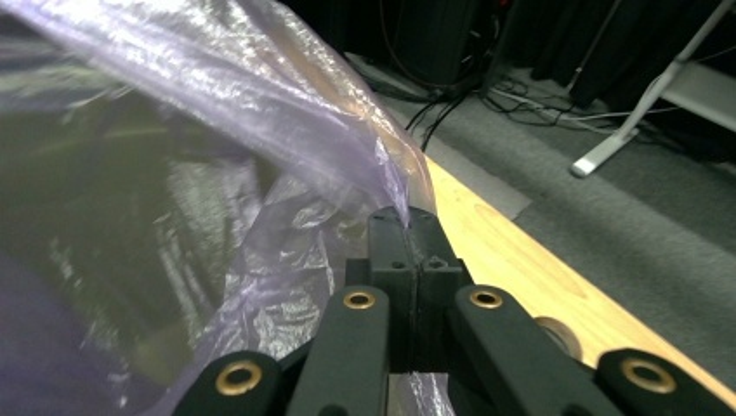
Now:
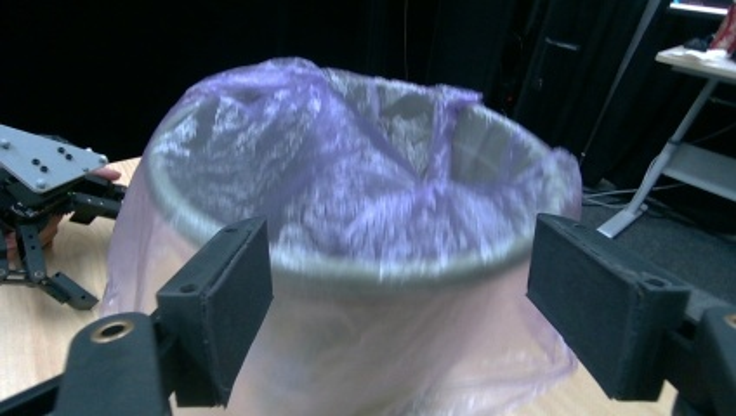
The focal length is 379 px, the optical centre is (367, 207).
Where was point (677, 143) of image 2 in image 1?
[684, 61]
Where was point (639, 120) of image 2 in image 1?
[646, 32]
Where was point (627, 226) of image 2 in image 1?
[613, 153]
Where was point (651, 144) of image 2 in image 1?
[656, 61]
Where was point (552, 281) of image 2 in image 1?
on the gripper
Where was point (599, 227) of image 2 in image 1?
[584, 156]
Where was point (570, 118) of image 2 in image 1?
[569, 27]
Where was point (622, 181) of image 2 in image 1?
[616, 102]
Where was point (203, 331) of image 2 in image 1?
on the gripper
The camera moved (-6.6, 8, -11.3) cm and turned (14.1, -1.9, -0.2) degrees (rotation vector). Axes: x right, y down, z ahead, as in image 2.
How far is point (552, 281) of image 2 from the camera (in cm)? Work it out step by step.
In image 1: it moves with the camera, so can't triangulate
Depth by eye: about 8.8 cm
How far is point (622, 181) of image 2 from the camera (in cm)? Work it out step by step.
In image 1: (616, 102)
Lens distortion: small
Without the rotation = (616, 102) rotated by (-14.1, 1.9, 0.2) degrees = (625, 197)
Disparity in y = 197 - 181 = 16 px
Pixels from centre = 197 - 207 = -10 px
Depth = (focal length * move down - pixels from centre * move ahead) / disparity = (379 * 8 - (-10) * (-11.3)) / 16 = (3032 - 113) / 16 = 2919 / 16 = 182.4 cm
